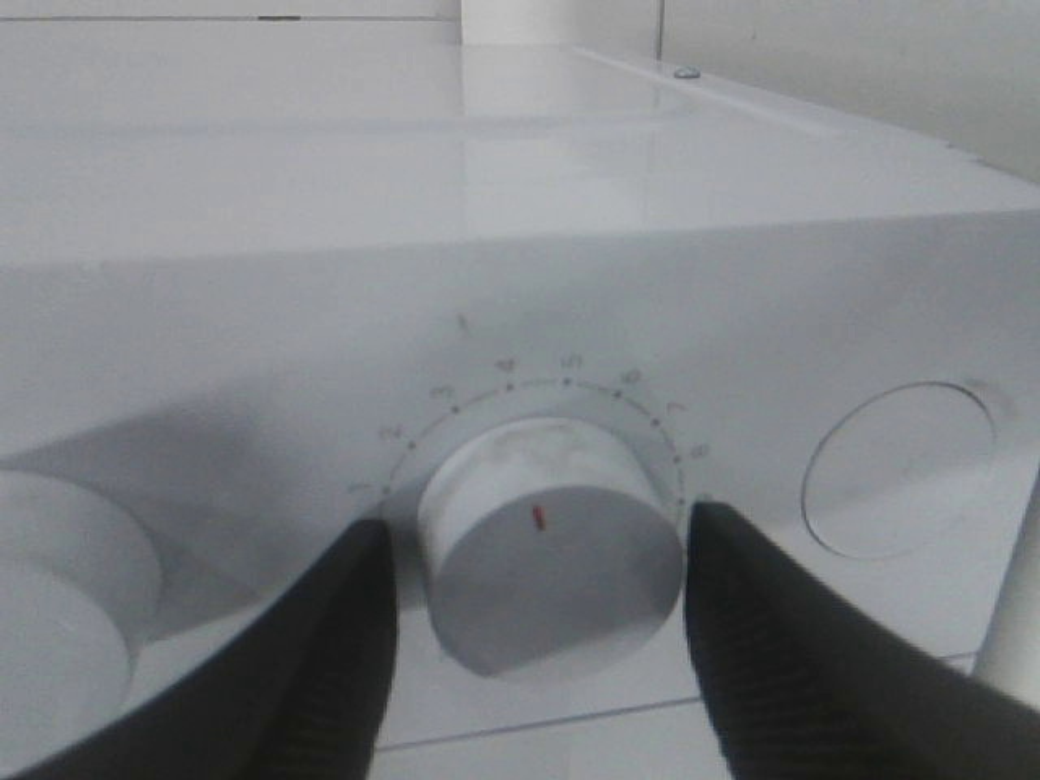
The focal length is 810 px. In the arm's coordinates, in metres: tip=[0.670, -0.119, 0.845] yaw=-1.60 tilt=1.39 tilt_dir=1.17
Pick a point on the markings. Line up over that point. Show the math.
Markings: pixel (569, 381)
Where the gripper would land: (522, 573)
Gap right in the picture ≈ 0.003 m
Gap up in the picture ≈ 0.029 m
Picture right, in the arm's axes = (cos(yaw), sin(yaw)) = (cos(-1.60), sin(-1.60)) = (-0.029, -1.000)
Picture up, in the arm's axes = (-sin(yaw), cos(yaw)) = (1.000, -0.029)
Move = gap right · picture right + gap up · picture up = 0.003 · (-0.029, -1.000) + 0.029 · (1.000, -0.029) = (0.029, -0.004) m
Target = tip + move = (0.670, -0.119) + (0.029, -0.004) = (0.699, -0.123) m
Length of the move = √(0.029² + (-0.004)²) = 0.029 m
Lined up before the move (within 0.02 m)? 0.029 ≥ 0.02, so no
